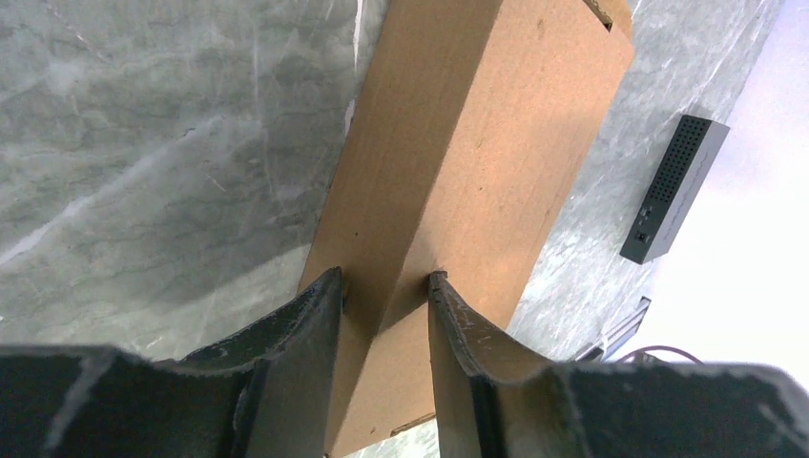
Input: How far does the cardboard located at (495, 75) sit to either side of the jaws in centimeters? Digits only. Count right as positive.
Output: +3.4
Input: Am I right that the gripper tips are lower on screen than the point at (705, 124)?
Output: yes
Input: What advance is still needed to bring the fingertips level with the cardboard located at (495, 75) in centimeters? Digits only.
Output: 3.5
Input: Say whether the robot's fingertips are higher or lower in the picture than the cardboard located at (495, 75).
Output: lower
